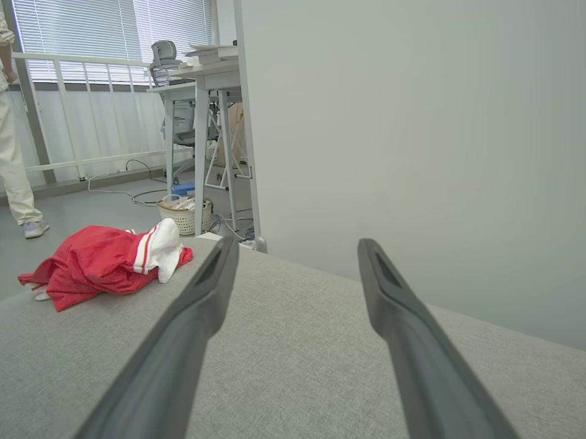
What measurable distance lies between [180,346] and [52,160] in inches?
124.44

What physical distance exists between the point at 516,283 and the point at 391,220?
8.98 inches

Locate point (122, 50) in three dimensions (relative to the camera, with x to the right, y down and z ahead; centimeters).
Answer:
(-157.3, -155.9, 267.5)

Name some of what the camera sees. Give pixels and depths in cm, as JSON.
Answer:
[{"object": "garment", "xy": [99, 265], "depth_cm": 36.6}, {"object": "pale partition wall", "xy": [447, 153], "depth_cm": 49.8}]

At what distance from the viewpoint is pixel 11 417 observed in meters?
0.242

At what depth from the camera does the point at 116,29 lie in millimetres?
2590

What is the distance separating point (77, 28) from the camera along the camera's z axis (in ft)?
7.753

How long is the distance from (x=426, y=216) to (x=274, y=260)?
0.289 meters

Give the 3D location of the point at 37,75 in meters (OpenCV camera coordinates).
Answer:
(-2.012, -1.135, 2.237)

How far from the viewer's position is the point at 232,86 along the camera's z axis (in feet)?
3.418

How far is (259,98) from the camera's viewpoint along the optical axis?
2.428 ft

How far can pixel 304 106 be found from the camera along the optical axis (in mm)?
659

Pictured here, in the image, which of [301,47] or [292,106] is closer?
[301,47]

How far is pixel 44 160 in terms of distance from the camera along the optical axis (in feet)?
7.823

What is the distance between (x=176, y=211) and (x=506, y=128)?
57.05 inches

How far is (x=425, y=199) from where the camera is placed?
545mm

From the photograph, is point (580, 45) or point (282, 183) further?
point (282, 183)

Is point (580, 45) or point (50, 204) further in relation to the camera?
point (50, 204)
